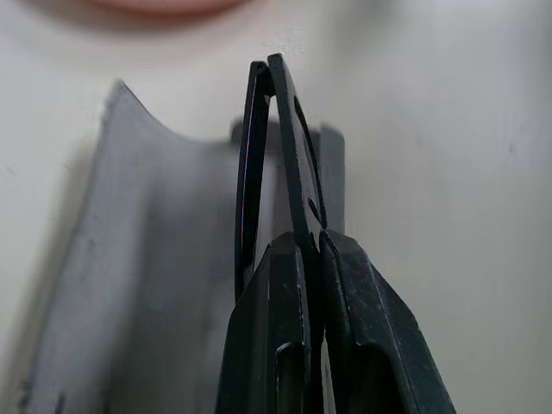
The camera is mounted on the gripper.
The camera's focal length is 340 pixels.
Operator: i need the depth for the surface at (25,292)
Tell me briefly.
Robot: 15.2 cm, roughly.
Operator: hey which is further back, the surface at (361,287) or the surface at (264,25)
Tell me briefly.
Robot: The surface at (264,25), I'd say.
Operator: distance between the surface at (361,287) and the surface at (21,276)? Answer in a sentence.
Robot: The distance is about 16.2 cm.
